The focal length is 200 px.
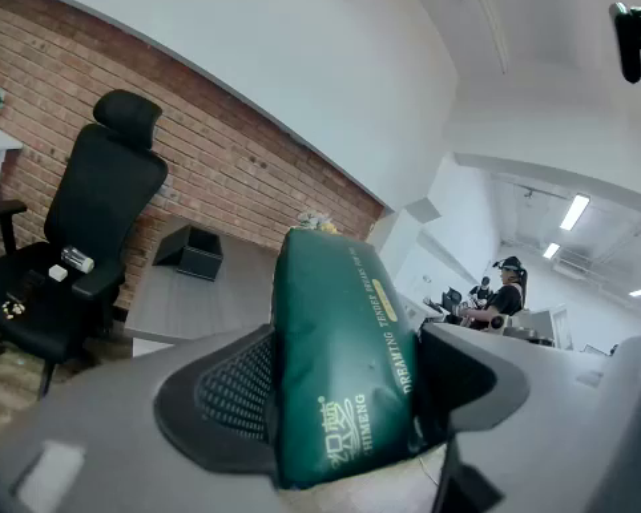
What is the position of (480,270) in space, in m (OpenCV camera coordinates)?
(3.187, 0.361, 3.300)

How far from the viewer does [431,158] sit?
1.269 meters

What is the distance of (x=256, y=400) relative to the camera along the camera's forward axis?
77 mm

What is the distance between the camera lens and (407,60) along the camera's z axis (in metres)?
0.894

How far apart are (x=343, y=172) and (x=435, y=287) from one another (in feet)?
7.743

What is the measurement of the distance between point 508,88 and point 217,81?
210.8cm

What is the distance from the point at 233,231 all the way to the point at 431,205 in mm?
1354

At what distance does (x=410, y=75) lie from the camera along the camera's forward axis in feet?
3.130

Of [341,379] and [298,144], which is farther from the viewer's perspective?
[298,144]

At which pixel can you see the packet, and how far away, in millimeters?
(341,362), 77 millimeters

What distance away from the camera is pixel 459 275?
3.005m

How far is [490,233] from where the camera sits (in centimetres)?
290.9

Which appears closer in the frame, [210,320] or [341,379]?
[341,379]

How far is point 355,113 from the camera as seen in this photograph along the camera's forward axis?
36.89 inches

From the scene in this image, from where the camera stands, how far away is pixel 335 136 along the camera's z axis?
37.43 inches

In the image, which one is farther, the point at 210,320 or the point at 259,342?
the point at 210,320

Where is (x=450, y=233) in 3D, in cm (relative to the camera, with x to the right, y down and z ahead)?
(153.6, -25.2, 207.4)

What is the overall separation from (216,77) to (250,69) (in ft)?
0.488
